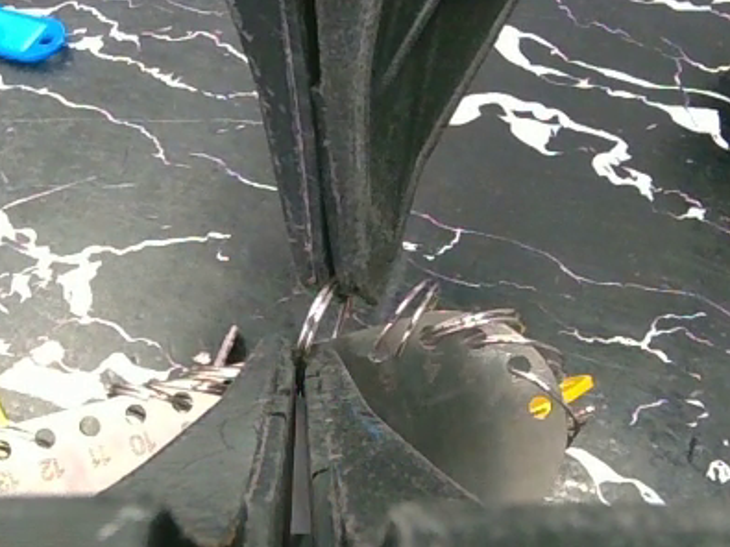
What's the difference between how far the surface at [202, 39] is and how far the surface at [509, 453] is from the camera? No need to be exact.
My estimate is 14cm.
need distance the surface at [215, 278] to the surface at [703, 158]
No need to be exact.
17cm or so.
Need the closer of the surface at [215, 278] and the surface at [67, 13] to the camera.
the surface at [215, 278]
Which is closest to the camera between the surface at [682, 372] and the surface at [703, 158]?
The surface at [682, 372] is closer to the camera.
If I'm looking through this camera, how far away is the surface at [422, 363]? No need to be exact.
Depth: 16cm.
Next, the distance between the surface at [509, 453] and the surface at [202, 39]. No need to be exact.
That's roughly 21cm.
